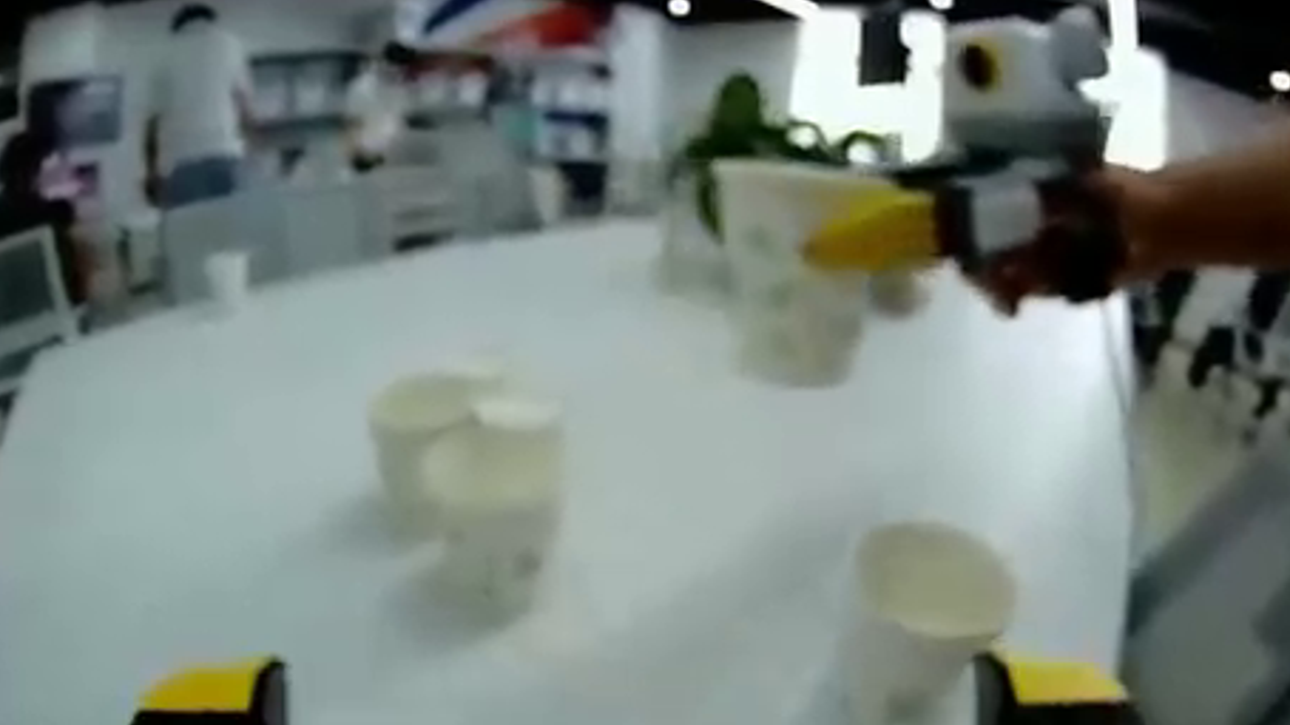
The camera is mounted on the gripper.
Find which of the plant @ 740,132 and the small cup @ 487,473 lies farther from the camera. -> The plant.
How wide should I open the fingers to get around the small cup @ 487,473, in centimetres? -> Approximately 5.9 centimetres.
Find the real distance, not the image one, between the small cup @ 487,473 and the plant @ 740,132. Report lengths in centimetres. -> Approximately 68.2 centimetres.
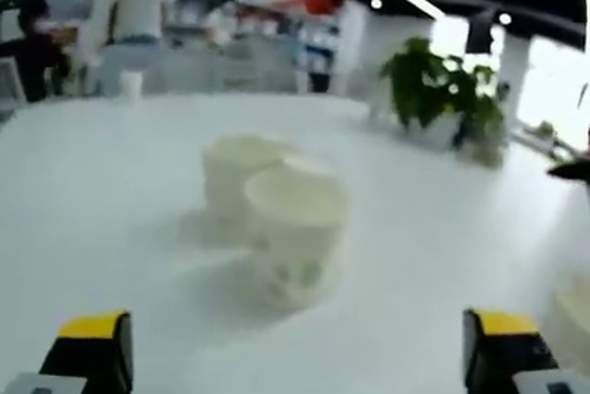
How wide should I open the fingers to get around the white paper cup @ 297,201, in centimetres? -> Approximately 5.8 centimetres.
